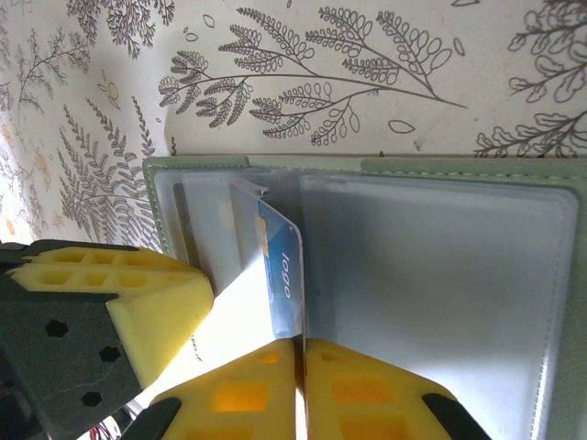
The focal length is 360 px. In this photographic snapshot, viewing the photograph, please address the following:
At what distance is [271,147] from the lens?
0.113m

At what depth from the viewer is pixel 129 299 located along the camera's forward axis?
113mm

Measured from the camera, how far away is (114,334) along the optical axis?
11.2 centimetres

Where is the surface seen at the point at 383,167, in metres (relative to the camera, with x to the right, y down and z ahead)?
(0.022, -0.013, 0.092)

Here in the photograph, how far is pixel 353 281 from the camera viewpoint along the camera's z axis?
110 mm

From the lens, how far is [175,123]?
139 mm

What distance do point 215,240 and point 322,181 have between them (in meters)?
0.057

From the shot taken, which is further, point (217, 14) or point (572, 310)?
point (217, 14)

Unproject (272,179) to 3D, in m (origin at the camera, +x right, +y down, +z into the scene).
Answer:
(-0.007, -0.013, 0.114)

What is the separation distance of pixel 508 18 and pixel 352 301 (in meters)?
0.082

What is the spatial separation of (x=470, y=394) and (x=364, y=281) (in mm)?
42

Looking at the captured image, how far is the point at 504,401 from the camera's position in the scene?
0.092m

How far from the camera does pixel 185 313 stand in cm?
13.1

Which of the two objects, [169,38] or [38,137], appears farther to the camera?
[38,137]

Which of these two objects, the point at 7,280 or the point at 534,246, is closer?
the point at 534,246

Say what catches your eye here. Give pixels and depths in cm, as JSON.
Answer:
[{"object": "blue credit card", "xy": [282, 275], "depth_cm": 10.7}]

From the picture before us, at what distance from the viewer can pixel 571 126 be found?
0.066m

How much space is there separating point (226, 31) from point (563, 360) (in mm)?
125
